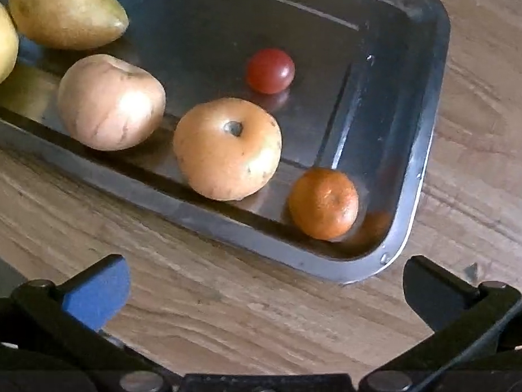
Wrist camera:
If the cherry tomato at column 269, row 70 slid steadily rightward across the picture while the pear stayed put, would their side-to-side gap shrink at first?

No.

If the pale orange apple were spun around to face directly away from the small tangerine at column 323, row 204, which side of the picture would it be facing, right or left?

Left.

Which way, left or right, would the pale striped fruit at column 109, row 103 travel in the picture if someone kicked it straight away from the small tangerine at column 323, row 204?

Left.

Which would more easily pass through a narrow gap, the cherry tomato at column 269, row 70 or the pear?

The cherry tomato.

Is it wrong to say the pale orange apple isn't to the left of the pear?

No.

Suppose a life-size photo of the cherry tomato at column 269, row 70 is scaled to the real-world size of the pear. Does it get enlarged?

Yes.

